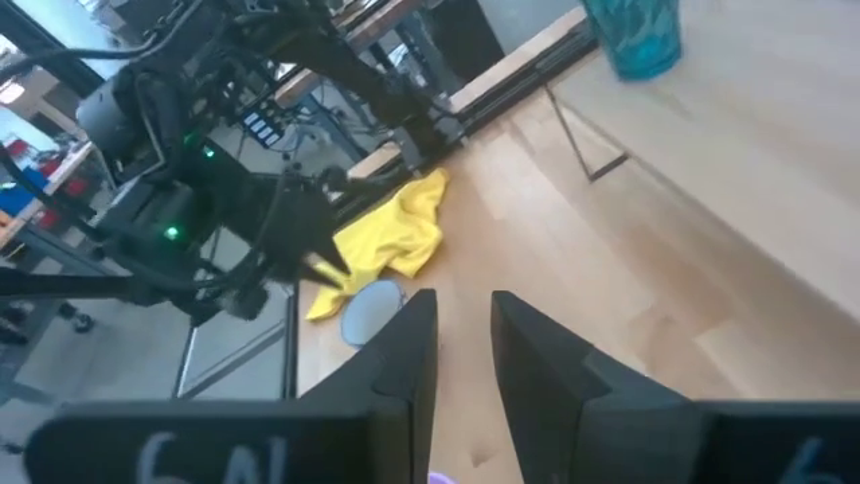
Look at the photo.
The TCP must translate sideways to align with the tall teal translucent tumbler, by seventeen centimetres to the right.
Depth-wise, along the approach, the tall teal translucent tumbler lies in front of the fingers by thirty-four centimetres.
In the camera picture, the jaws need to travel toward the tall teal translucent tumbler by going up.
